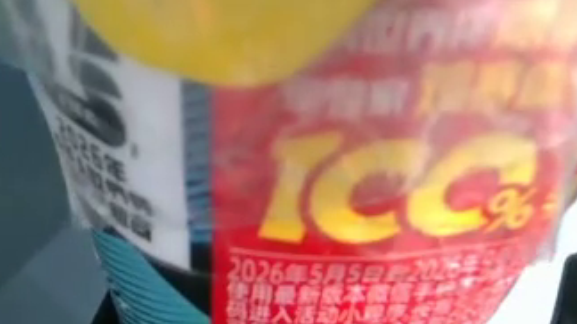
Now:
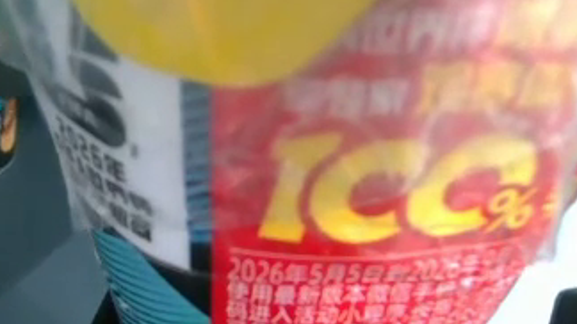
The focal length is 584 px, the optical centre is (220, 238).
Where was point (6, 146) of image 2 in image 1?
out of view
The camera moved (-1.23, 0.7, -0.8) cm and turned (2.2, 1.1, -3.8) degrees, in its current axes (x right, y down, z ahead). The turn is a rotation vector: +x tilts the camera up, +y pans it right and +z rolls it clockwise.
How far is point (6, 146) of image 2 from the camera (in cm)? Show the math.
In image 1: out of view, so can't triangulate
Estimated depth ~ 31.8 cm
